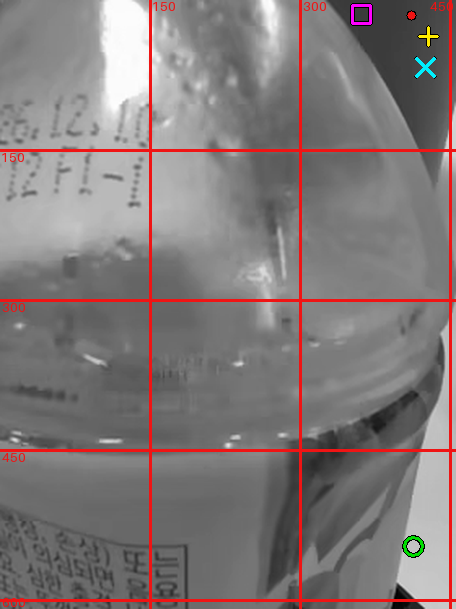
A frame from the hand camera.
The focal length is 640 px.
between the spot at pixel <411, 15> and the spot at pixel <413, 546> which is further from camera spot at pixel <411, 15>
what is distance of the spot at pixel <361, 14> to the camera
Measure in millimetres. 364
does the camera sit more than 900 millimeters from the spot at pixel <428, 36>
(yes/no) No
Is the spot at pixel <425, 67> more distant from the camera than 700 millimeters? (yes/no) No
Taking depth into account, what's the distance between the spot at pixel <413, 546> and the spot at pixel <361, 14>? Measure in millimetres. 280
